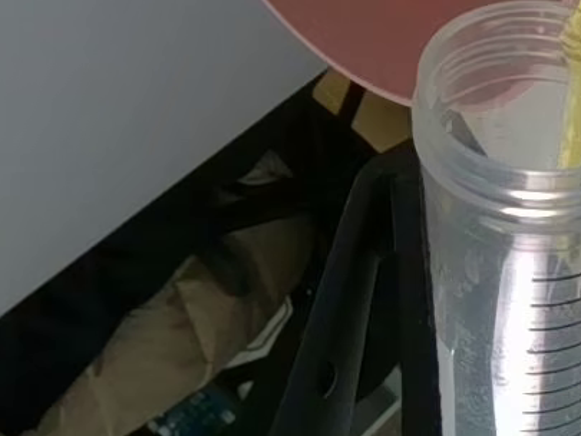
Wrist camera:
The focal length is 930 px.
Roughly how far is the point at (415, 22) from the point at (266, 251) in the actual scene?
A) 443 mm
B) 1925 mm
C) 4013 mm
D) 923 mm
D)
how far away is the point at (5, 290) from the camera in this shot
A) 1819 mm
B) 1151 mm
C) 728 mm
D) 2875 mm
C)
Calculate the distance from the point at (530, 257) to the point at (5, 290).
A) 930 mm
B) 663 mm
B)
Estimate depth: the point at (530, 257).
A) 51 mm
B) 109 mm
B)
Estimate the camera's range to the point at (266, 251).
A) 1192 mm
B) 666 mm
A)
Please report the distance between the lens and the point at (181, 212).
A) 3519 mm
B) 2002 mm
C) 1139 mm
C)
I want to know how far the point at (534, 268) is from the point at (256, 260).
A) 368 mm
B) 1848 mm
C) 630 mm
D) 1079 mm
D)
